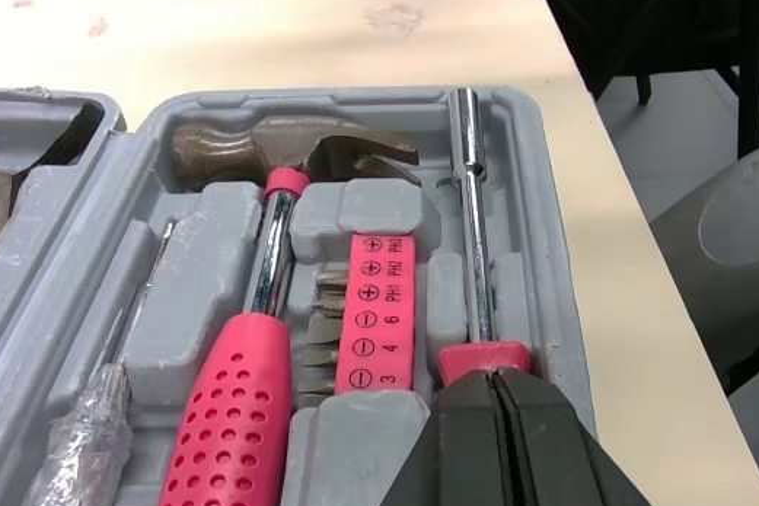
Operator: What's the depth to the pink-handled hammer? I need it in meters. A rough figure will do. Number only.
Robot: 0.10
Operator: quick check: the bit strip or the pink-handled driver closer to cam?
Robot: bit strip
Operator: What distance separates the pink-handled hammer from the bit strip? I need it in meters. A rough figure will do. Number only.
Robot: 0.04
